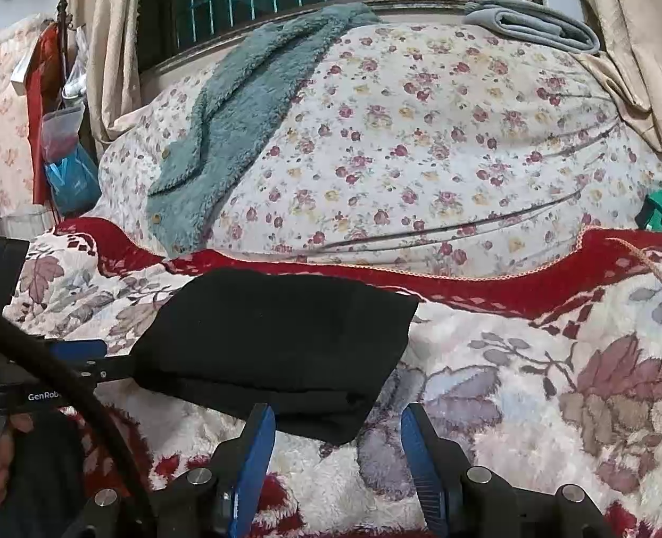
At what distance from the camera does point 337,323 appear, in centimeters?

23.6 cm

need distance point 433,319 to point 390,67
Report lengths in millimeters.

509 mm

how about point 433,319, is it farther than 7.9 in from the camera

yes

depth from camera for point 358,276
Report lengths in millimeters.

505 mm

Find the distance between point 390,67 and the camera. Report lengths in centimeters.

56.2 cm

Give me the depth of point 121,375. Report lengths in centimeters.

20.7 cm

